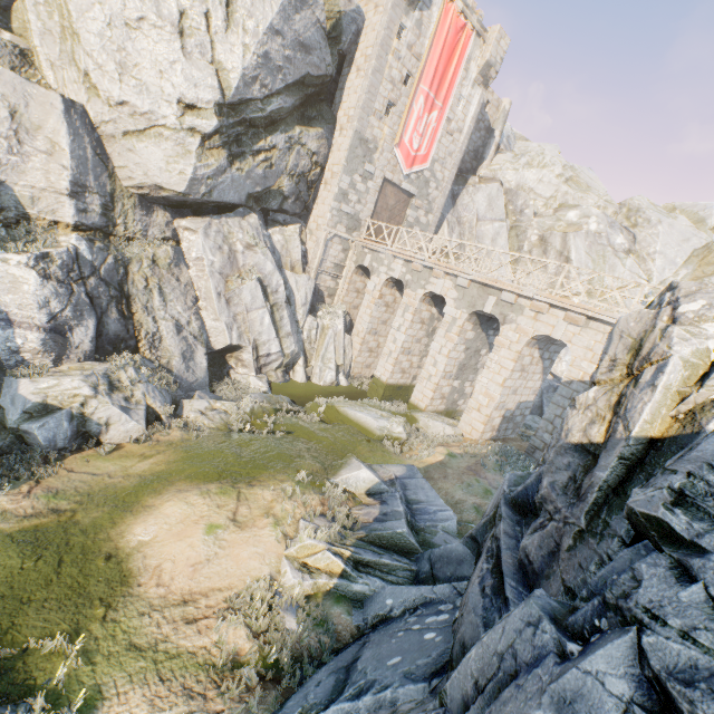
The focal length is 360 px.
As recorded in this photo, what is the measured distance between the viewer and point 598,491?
4.08m

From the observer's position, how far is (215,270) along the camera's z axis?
54.6ft

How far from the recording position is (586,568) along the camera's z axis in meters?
3.64

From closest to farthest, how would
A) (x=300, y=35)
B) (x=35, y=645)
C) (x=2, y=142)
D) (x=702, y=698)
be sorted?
(x=702, y=698) → (x=35, y=645) → (x=2, y=142) → (x=300, y=35)

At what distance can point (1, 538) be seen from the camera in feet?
23.5

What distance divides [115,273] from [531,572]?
1578 cm

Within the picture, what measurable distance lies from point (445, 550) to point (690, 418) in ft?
18.4

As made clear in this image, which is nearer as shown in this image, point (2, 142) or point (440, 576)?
point (440, 576)

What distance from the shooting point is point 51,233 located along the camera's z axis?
12.1 m

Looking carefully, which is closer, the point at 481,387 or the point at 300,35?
the point at 481,387

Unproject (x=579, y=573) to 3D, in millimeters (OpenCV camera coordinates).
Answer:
(2307, 2250, 3701)

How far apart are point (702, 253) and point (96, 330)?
41125mm

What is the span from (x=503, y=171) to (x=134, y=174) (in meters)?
27.9

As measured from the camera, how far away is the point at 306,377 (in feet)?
66.2

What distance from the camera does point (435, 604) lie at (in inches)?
264

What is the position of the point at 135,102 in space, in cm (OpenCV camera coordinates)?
(-876, -1009, 1412)

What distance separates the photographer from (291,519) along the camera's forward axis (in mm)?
8547

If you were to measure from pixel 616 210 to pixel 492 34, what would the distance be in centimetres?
1830

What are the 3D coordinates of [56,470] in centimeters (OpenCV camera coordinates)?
(-774, 292, 920)

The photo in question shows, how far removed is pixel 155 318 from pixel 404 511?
1223cm

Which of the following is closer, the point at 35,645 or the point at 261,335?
the point at 35,645

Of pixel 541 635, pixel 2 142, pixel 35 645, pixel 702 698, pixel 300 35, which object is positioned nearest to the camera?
pixel 702 698

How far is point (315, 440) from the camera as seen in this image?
12.8 metres
